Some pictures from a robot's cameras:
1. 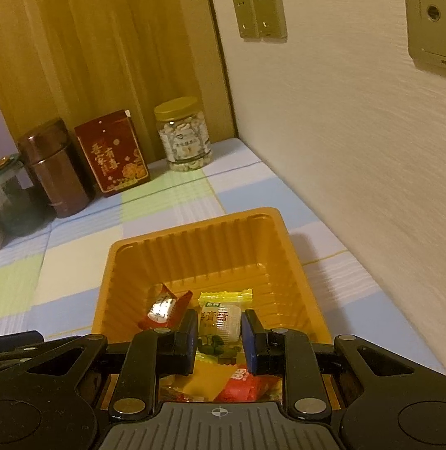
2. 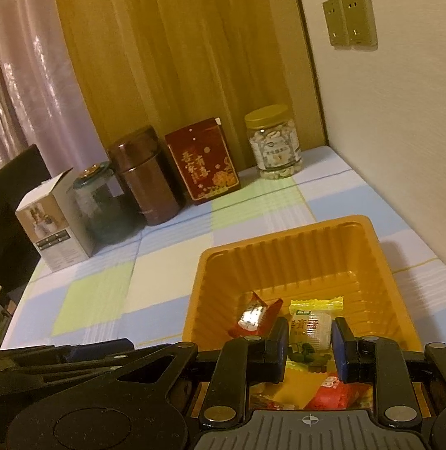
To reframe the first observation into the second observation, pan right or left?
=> Left.
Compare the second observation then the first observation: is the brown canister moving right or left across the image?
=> Left.
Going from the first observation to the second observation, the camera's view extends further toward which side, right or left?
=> Left.
